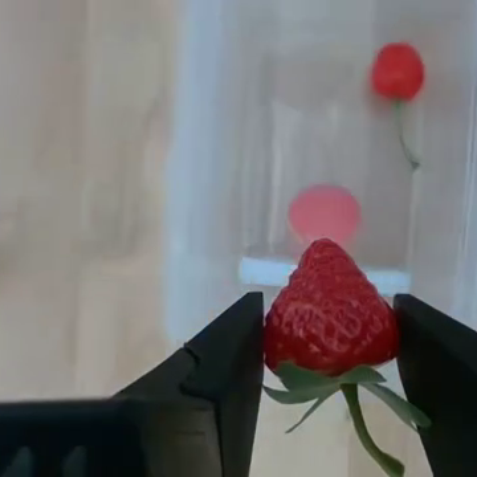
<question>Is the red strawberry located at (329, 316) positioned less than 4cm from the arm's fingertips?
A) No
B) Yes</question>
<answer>B</answer>
